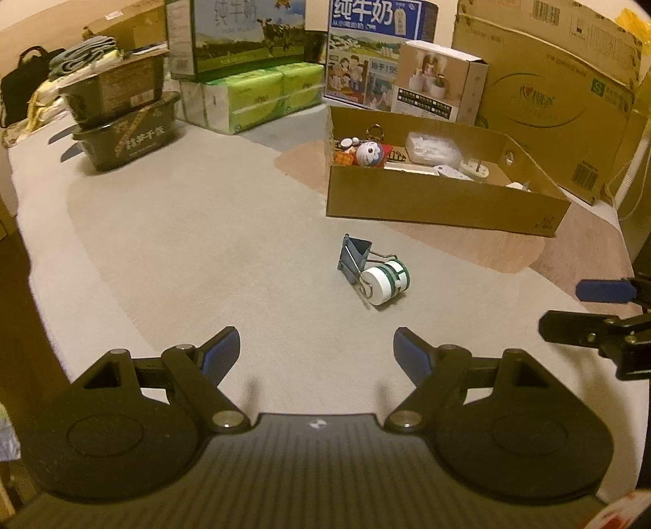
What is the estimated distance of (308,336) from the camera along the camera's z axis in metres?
0.233

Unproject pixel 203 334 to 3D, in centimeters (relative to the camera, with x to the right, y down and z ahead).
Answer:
(-9.1, 6.1, 22.6)

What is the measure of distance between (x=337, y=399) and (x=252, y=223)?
20.7cm

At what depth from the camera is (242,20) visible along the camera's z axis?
414mm

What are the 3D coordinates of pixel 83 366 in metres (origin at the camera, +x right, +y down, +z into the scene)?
(-0.199, 0.093, 0.189)

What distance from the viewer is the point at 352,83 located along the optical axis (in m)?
0.610

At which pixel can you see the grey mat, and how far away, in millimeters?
(203, 252), 289 millimeters

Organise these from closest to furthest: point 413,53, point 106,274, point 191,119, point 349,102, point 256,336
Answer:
point 256,336 < point 106,274 < point 413,53 < point 191,119 < point 349,102

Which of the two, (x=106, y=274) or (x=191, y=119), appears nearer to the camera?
(x=106, y=274)

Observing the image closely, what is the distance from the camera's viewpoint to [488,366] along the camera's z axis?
8.3 cm

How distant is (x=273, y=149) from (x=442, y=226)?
0.280m

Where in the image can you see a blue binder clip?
[353,255]

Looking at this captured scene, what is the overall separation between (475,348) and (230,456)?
240 millimetres

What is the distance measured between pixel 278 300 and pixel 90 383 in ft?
0.638

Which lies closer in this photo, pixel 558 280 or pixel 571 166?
pixel 558 280

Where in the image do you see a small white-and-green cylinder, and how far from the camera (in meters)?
[387, 281], 0.241 meters

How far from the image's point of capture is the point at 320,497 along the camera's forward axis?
39 mm

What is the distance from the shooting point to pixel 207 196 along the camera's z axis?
0.357 metres

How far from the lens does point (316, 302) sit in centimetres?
25.7

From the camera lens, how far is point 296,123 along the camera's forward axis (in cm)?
53.6
